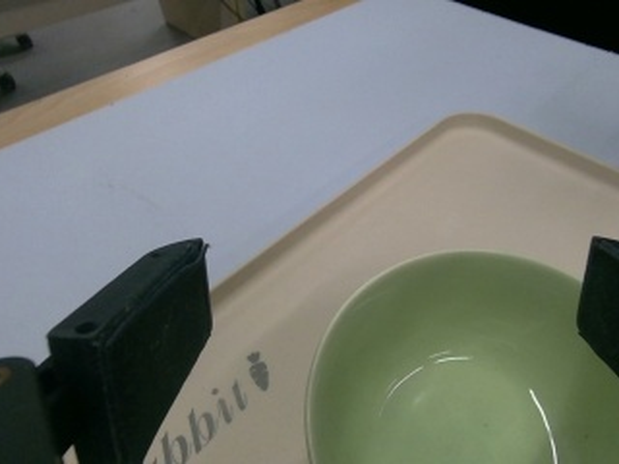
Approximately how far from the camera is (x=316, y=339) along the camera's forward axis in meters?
0.21

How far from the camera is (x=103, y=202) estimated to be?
287 millimetres

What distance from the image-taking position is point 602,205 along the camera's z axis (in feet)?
0.84

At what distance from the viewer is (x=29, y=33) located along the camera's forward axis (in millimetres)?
1691

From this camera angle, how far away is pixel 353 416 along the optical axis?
16.2 cm

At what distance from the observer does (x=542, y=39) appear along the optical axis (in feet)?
1.39

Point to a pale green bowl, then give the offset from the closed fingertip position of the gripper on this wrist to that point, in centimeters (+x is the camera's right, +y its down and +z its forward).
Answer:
(480, 366), offset (5.7, 5.4, 7.1)

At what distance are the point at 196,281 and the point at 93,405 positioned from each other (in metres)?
0.03

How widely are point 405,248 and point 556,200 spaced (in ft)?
0.37

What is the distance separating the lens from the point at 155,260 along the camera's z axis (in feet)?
0.27

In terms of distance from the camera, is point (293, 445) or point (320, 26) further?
point (320, 26)

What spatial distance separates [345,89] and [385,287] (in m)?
0.26

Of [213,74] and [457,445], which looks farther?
[213,74]

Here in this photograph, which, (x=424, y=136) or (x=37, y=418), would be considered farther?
(x=424, y=136)

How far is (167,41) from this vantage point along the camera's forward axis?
1.61 meters

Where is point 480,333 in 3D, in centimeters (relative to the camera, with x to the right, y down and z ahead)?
(7.5, 4.4, 17.6)

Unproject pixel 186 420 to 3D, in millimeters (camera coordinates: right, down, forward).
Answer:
(-53, 83, 188)

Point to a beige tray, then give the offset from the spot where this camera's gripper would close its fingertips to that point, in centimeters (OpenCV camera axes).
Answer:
[519, 194], offset (12.0, -3.2, 15.8)

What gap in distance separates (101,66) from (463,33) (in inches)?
56.07
